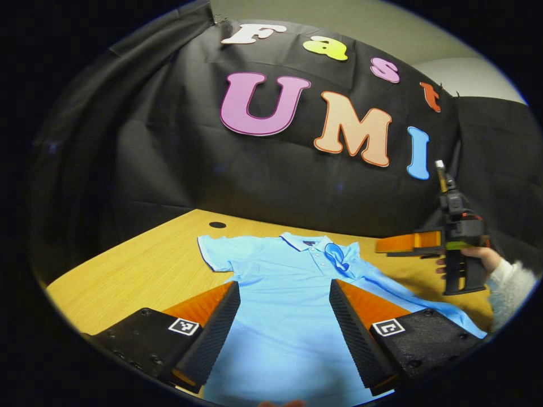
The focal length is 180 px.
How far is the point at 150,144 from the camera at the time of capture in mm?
544

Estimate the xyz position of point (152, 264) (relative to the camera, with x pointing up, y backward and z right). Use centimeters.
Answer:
(-11.9, -25.3, -21.5)

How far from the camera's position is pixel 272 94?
1.830 ft

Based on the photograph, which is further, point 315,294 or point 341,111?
point 341,111

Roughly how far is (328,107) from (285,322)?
2.388 feet

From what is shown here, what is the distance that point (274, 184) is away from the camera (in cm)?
62.9

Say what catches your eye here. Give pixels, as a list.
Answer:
- fluffy white sleeve (508, 285)

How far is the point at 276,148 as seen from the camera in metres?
0.60

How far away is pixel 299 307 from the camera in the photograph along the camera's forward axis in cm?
21.5

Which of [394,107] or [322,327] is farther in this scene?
[394,107]

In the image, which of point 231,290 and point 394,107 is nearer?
point 231,290

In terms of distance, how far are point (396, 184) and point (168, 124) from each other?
93.9cm

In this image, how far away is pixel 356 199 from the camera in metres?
0.63

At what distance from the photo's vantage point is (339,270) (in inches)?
13.15

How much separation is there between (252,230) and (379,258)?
38.8 centimetres

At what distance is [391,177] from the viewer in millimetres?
602

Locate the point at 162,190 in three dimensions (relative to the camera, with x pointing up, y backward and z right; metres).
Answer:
(0.056, -0.589, -0.413)

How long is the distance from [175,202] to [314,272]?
1.820 feet
